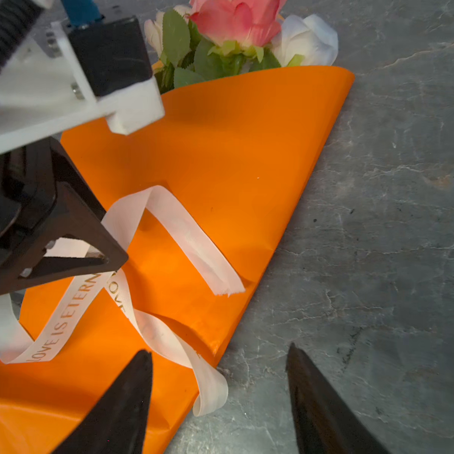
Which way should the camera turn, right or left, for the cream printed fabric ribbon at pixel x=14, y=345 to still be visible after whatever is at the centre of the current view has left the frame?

Left.

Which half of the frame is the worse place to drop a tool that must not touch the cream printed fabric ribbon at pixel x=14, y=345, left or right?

Left.

